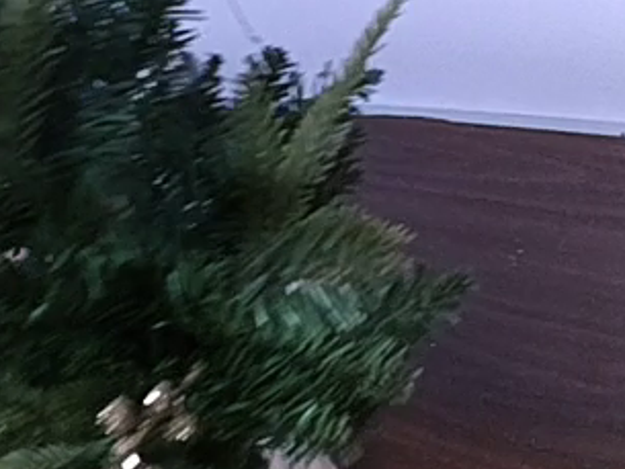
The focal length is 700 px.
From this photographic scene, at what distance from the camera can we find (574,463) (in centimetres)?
37.8

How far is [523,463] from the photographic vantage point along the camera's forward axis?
39.1 cm

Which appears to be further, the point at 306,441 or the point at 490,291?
the point at 490,291

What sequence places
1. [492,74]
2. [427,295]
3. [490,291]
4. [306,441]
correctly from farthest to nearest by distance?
[492,74] → [490,291] → [427,295] → [306,441]

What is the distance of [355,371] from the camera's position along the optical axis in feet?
0.63

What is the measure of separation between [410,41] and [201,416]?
20.86 inches

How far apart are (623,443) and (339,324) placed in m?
0.27

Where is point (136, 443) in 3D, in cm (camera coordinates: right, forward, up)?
(-4.8, 18.4, -5.9)

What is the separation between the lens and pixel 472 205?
1.828 ft

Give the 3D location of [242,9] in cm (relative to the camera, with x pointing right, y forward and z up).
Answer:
(-7.3, 73.6, 24.8)

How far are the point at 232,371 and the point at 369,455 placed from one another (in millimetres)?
257

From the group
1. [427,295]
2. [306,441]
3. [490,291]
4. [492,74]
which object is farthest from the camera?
[492,74]

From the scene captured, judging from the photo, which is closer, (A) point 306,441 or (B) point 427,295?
(A) point 306,441

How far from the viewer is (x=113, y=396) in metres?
0.20

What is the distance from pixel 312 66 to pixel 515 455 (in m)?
0.49

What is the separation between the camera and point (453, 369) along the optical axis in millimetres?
457

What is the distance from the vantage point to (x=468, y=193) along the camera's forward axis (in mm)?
571

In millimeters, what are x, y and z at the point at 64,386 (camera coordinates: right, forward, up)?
(-73, 195, -46)

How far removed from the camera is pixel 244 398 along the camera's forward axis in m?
0.20

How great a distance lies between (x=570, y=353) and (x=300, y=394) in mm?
295

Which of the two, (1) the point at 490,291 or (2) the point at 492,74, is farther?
(2) the point at 492,74

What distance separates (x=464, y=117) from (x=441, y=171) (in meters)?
0.08

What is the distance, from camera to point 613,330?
0.43 metres
